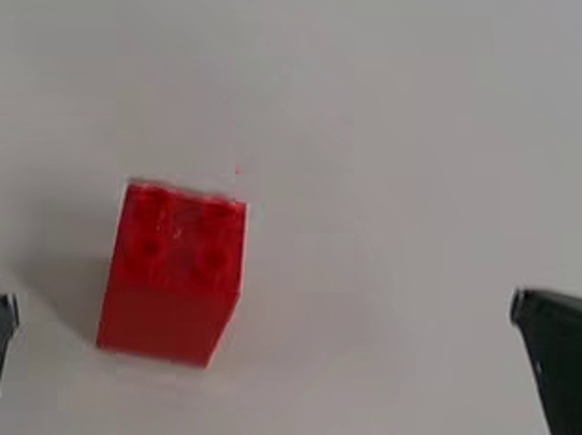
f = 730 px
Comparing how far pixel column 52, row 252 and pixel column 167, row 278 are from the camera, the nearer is pixel column 167, row 278.
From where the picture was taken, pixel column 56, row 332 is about 18.9 cm away.
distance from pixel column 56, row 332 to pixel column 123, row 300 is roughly 2.9 cm
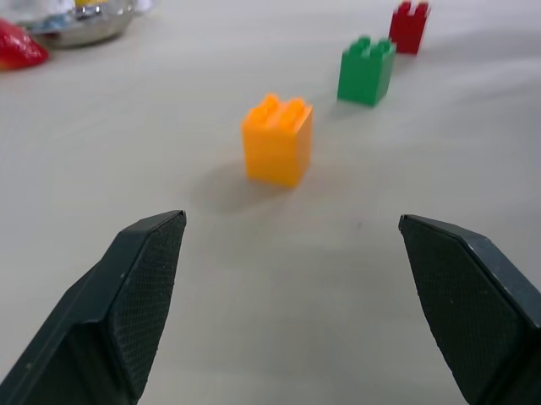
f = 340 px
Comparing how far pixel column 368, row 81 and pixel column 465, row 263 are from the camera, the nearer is pixel column 465, row 263.
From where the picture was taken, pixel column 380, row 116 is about 25.6 cm away.
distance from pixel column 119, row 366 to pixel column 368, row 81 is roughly 25.8 cm
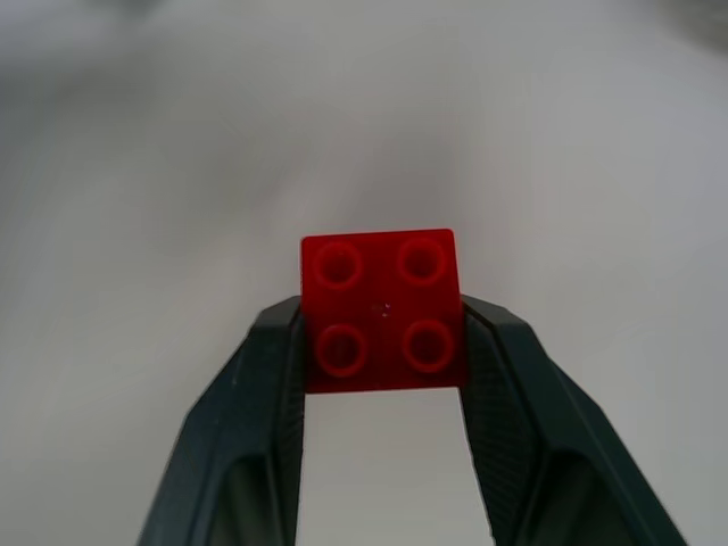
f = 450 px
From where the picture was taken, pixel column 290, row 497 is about 6.7 cm away.
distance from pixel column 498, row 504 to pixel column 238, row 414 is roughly 4.3 cm
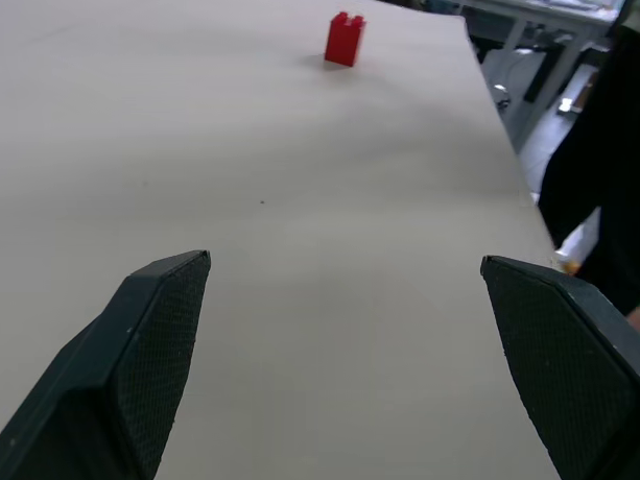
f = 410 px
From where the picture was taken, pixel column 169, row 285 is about 7.5 cm away.
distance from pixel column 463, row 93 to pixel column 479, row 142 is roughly 9.8 cm
